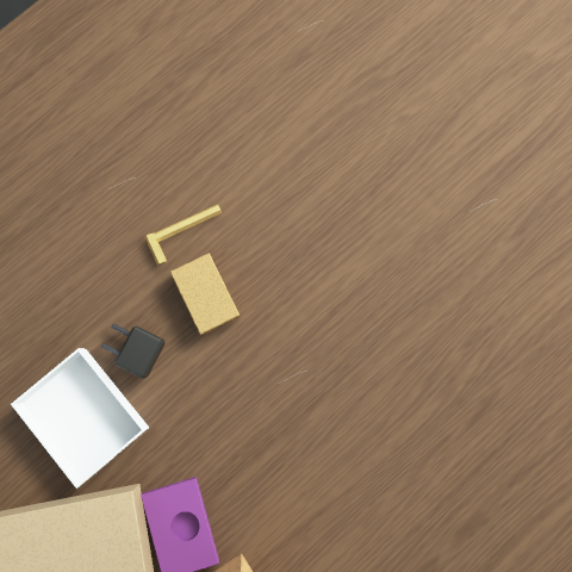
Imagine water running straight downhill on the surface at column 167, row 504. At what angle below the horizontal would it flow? 0 deg.
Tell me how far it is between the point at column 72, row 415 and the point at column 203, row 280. 6.5 inches.
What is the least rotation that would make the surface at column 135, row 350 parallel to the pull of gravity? 90 deg.
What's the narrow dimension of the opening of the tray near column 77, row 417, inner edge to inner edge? 2.7 inches.
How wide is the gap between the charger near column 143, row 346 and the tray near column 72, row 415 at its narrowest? 0.5 inches.
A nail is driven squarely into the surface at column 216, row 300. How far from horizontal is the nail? 90 deg.
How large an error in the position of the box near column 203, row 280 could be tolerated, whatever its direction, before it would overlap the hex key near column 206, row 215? 0.5 inches.
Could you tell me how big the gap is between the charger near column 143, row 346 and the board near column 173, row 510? 3.7 inches.
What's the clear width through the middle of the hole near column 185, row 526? 0.9 inches.
